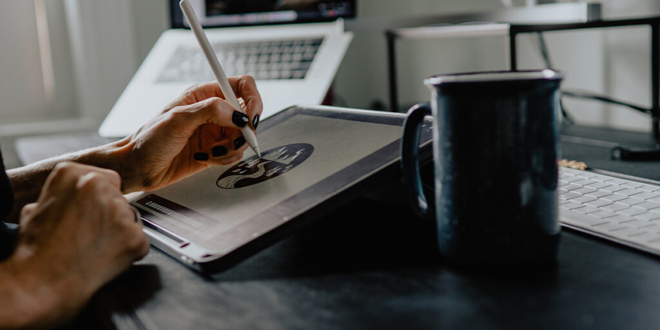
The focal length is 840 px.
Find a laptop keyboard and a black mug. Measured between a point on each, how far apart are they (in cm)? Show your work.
Laptop keyboard: pixel (244, 60), depth ≈ 129.3 cm
Black mug: pixel (490, 166), depth ≈ 53.4 cm
Gap in the image plane ≈ 28.4 cm
Depth gap = 129.3 − 53.4 = 75.9 cm
Straight-line distance = √(gap in the image plane² + depth gap²) = √(28.4² + 75.9²) = 81.0 cm
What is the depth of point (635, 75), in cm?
127.2
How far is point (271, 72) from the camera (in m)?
1.25
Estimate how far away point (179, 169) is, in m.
0.80
